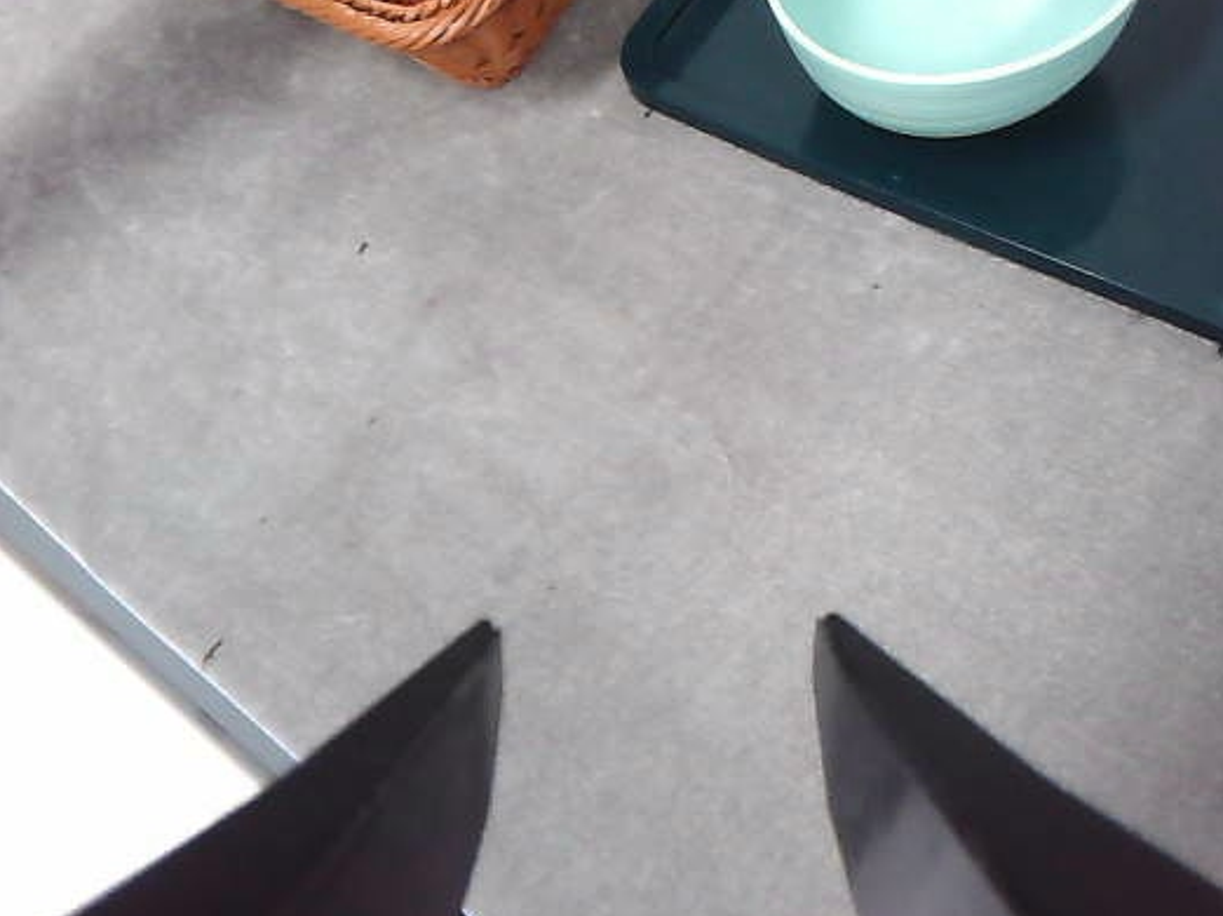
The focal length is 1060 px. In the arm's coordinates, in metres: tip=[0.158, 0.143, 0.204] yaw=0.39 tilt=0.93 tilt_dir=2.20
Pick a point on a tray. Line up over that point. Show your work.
Tray: pixel (1200, 189)
Spot straight below the gripper: (860, 851)
Offset right in the image ≈ 0.123 m
Offset up in the image ≈ 0.187 m
Image right, in the arm's axes = (cos(yaw), sin(yaw)) = (cos(0.39), sin(0.39)) = (0.925, 0.380)
Image up, in the arm's axes = (-sin(yaw), cos(yaw)) = (-0.380, 0.925)
Move = offset right · image right + offset up · image up = 0.123 · (0.925, 0.380) + 0.187 · (-0.380, 0.925) = (0.043, 0.220) m
Target = tip + move = (0.158, 0.143) + (0.043, 0.220) = (0.201, 0.363) m
Length of the move = √(0.043² + 0.220²) = 0.224 m
Lined up already (within 0.02 m)? 0.224 ≥ 0.02, so no
